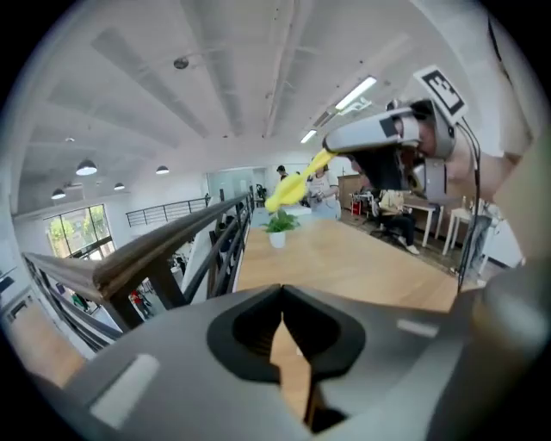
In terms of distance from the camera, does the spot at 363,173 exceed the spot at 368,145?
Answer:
Yes.
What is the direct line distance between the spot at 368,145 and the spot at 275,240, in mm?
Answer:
Somewhere around 667 mm.
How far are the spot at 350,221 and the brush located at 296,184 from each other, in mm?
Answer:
Around 4118 mm.
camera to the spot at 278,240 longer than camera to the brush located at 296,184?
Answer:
Yes.
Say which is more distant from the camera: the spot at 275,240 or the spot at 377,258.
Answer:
Looks like the spot at 275,240.
